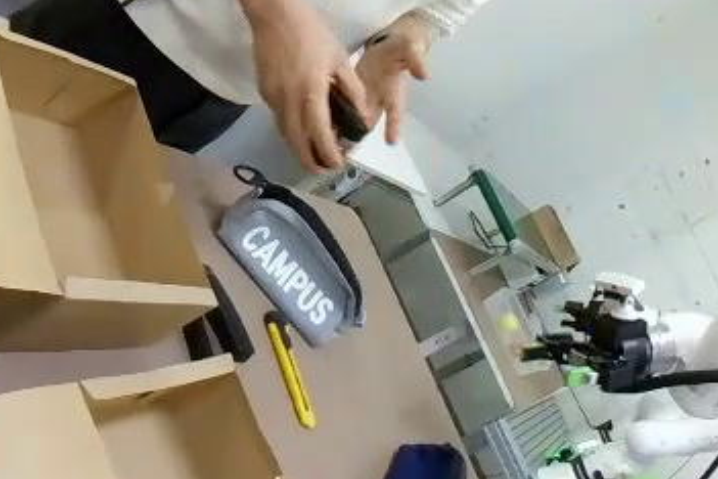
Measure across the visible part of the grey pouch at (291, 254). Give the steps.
Physical size ≈ 21.8 cm
Endpoints: (243, 197), (352, 327)
Size in the image = √((352 − 243)² + (327 − 197)²) = 170 px
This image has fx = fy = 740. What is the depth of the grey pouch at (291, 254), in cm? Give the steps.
Distance from the camera = focal length × physical size / size in the image = 740 × 21.8 / 170 = 94.9 cm
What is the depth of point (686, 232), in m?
3.224
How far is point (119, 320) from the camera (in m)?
0.545
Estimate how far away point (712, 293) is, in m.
3.136
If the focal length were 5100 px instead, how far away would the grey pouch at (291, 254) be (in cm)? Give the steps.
Distance from the camera = focal length × physical size / size in the image = 5100 × 21.8 / 170 = 654.0 cm
